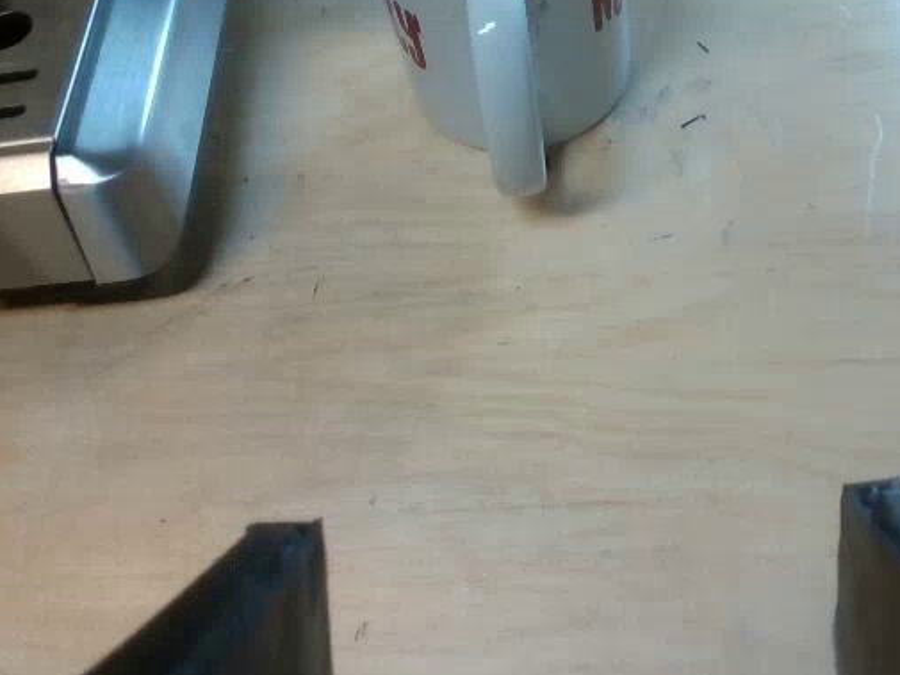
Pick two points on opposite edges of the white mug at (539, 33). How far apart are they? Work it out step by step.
True size ≈ 7.5 cm
Opposite edges: (400, 46), (628, 26)
Size in the image = √((628 - 400)² + (46 - 26)²) = 229 px
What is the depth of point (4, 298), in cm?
36.6
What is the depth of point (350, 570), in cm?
29.7
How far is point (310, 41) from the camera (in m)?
0.42
